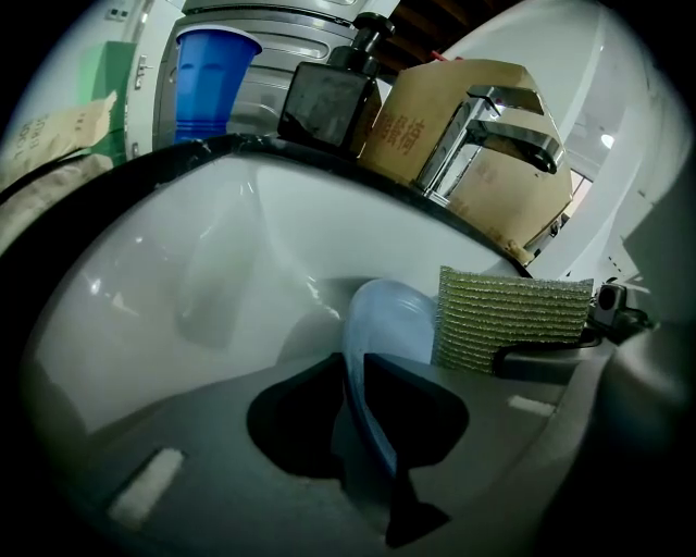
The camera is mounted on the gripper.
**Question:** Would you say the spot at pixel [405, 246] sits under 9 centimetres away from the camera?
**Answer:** no

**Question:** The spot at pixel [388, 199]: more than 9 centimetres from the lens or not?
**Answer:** yes

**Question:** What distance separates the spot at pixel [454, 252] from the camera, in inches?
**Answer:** I'd estimate 8 inches.

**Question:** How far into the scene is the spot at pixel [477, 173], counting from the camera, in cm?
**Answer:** 23 centimetres from the camera.

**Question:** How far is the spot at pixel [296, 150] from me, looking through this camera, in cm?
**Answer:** Depth: 10 centimetres.

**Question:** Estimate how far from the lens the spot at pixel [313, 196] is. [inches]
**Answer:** The spot at pixel [313, 196] sits about 5 inches away.

